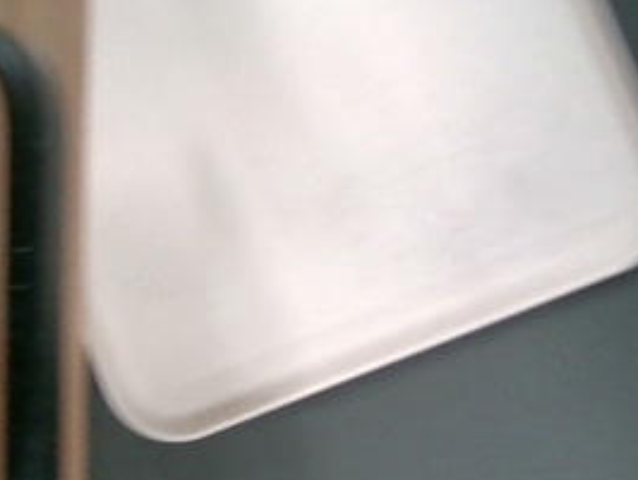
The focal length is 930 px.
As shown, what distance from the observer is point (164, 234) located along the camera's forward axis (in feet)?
1.445

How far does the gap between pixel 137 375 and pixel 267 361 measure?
0.209ft

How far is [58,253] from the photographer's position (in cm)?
16.9

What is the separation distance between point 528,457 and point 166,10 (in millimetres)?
267

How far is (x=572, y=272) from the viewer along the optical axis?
41.3 centimetres

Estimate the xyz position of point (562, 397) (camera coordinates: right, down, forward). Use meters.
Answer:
(0.110, 0.071, 0.414)

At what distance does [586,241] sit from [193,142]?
18.6 centimetres

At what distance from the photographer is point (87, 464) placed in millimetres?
450

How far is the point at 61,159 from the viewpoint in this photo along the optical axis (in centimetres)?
16.9

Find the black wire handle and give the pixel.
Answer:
(32, 394)

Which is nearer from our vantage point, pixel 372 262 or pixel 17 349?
pixel 17 349

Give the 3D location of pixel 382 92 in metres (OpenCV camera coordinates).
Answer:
(0.029, -0.068, 0.425)

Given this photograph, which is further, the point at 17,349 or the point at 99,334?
the point at 99,334

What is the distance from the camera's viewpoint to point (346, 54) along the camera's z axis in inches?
16.80

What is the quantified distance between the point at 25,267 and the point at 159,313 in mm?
278

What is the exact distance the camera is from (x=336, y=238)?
42.9 cm

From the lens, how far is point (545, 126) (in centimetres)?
41.4

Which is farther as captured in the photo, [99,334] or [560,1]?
[99,334]
